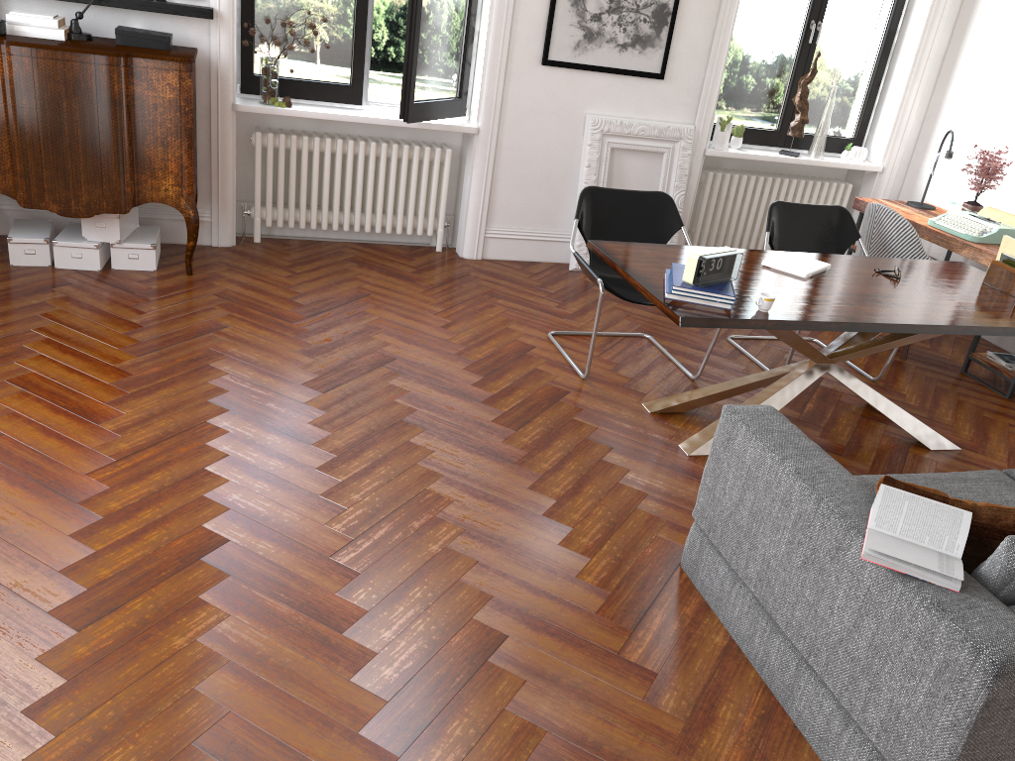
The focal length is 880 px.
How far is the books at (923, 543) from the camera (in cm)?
220.1
